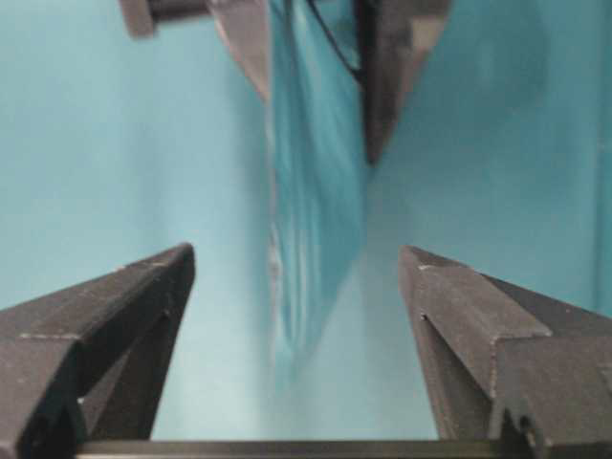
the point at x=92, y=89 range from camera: 12.8 in
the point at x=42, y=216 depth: 13.4 in
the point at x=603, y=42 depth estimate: 11.2 in
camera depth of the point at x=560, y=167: 11.8 in
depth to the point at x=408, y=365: 13.7 in
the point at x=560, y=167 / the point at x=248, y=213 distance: 6.2 in
